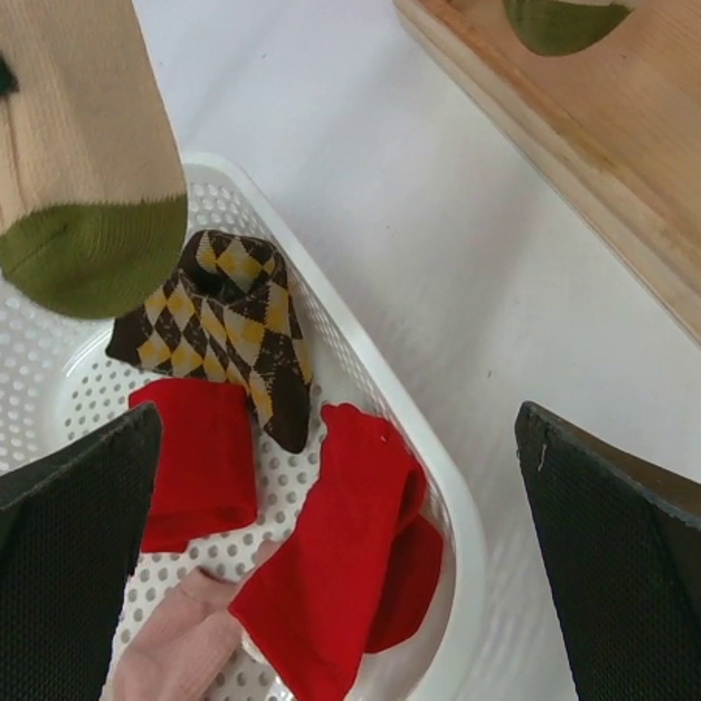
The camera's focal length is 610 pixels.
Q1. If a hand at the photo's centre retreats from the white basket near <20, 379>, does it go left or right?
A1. Right.

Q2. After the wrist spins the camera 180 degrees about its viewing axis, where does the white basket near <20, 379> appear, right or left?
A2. Right.

